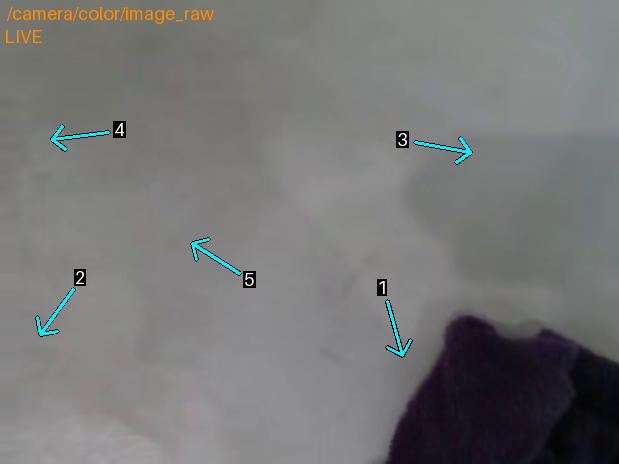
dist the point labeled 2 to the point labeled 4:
0.071 metres
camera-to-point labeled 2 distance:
0.213 metres
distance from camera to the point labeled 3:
0.236 metres
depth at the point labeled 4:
0.214 metres
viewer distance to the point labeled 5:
0.221 metres
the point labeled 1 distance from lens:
0.229 metres
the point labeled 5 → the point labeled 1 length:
0.092 metres
